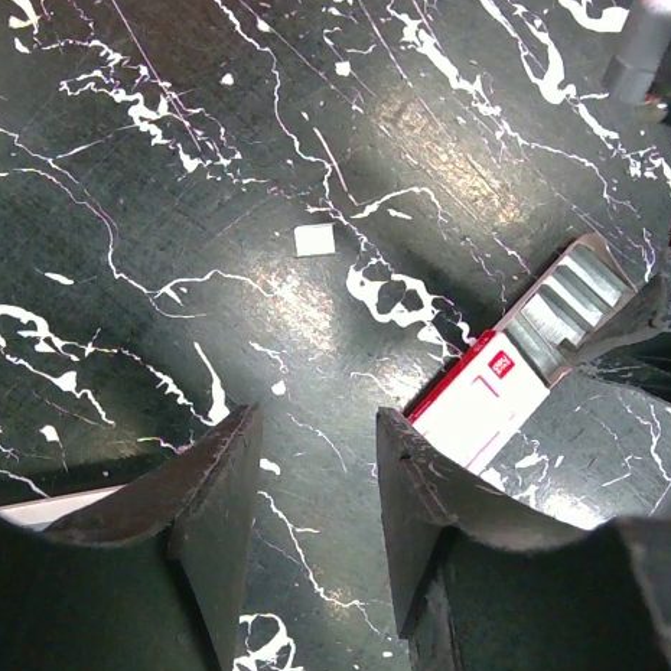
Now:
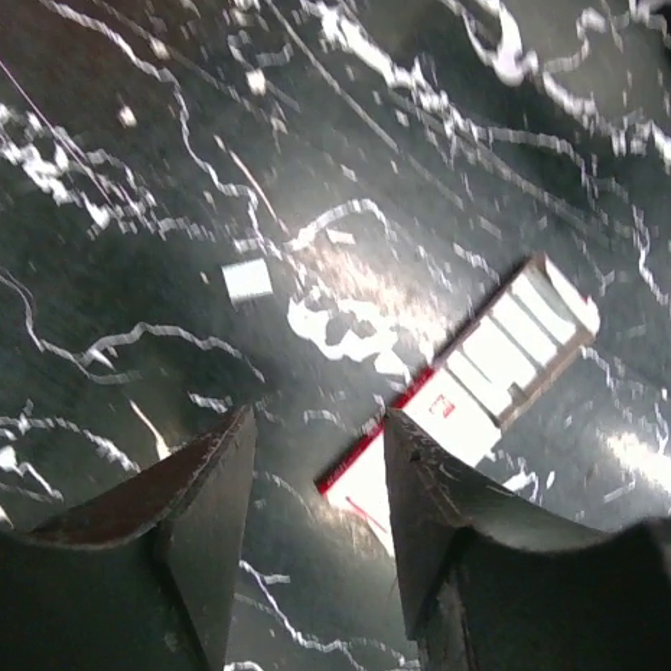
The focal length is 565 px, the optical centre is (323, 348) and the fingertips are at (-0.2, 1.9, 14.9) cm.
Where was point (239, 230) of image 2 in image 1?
[313, 197]
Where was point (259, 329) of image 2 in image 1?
[320, 289]
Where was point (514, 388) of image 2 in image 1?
[538, 372]
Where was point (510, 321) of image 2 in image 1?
[539, 309]
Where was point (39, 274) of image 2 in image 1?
[127, 209]
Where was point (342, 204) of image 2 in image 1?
[404, 188]
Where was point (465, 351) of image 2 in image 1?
[499, 331]
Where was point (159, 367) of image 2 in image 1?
[225, 312]
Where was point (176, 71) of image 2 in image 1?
[276, 50]
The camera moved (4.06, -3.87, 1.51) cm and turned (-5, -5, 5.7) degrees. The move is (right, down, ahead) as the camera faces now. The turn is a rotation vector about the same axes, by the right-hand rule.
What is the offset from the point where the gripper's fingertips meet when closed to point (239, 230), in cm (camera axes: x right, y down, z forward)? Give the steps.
Same point in image 1: (313, 197)
Lens distortion: small
Without the rotation = (313, 197) rotated by (5, 5, -5.7) degrees = (345, 142)
Disparity in x = 345 - 239 = 106 px
Pixels from centre = 345 - 323 = 22 px
Depth = (focal length * move right - pixels from centre * move ahead) / disparity = (565 * 4.06 - 22 * 1.51) / 106 = (2293.9 - 33.22) / 106 = 2260.68 / 106 = 21.3 cm
Right of the camera = (x - centre x) * depth / focal length = (239 - 323) * 21.3 / 565 = -3.2 cm
Down from the camera = (y - centre y) * depth / focal length = (230 - 348) * 21.3 / 565 = -4.4 cm
From the fingertips = (right, down, depth) - fingertips = (-3.2, -4.4, 21.3) - (-0.2, 1.9, 14.9) = (-3.0, -6.3, 6.4) cm
If I closed now, would that point be between the fingertips? no
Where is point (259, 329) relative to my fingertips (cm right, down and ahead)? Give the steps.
Same point in image 1: (320, 289)
Lens distortion: small
Without the rotation = (320, 289) rotated by (5, 5, -5.7) degrees = (361, 236)
Disparity in x = 361 - 259 = 102 px
Pixels from centre = 361 - 323 = 38 px
Depth = (focal length * move right - pixels from centre * move ahead) / disparity = (565 * 4.06 - 38 * 1.51) / 102 = (2293.9 - 57.38) / 102 = 2236.52 / 102 = 21.9 cm
Right of the camera = (x - centre x) * depth / focal length = (259 - 323) * 21.9 / 565 = -2.5 cm
Down from the camera = (y - centre y) * depth / focal length = (329 - 348) * 21.9 / 565 = -0.7 cm
From the fingertips = (right, down, depth) - fingertips = (-2.5, -0.7, 21.9) - (-0.2, 1.9, 14.9) = (-2.3, -2.6, 7.0) cm
If I closed now, would that point be between the fingertips? no
